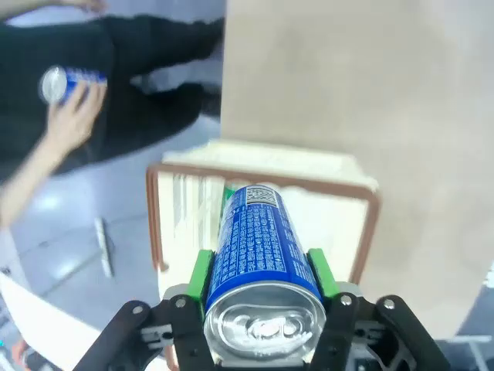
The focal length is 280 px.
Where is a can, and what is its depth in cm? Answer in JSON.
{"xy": [266, 316], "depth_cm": 9.9}
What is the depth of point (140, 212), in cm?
165.8
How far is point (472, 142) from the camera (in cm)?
36.9
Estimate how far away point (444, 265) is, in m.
0.441
